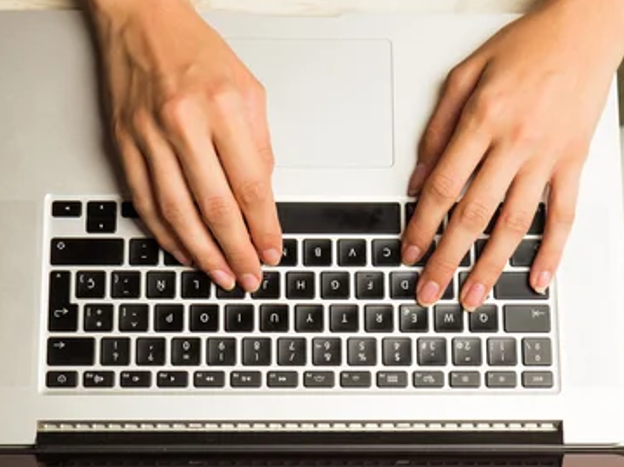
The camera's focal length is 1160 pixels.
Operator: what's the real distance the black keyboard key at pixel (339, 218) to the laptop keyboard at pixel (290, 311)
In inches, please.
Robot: 2.1 in.
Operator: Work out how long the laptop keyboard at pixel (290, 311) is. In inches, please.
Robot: 10.1 in.
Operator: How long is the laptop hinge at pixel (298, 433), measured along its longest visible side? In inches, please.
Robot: 10.5 in.
